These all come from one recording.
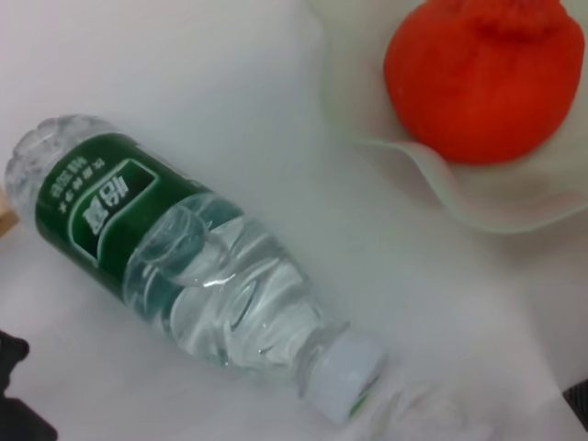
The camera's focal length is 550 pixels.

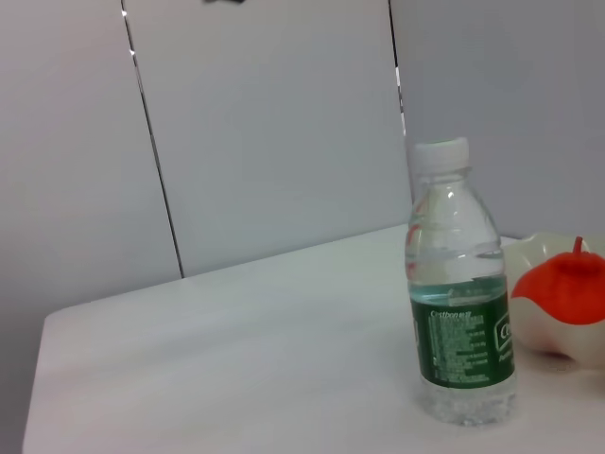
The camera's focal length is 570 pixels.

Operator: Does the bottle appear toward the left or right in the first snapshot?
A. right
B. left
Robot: B
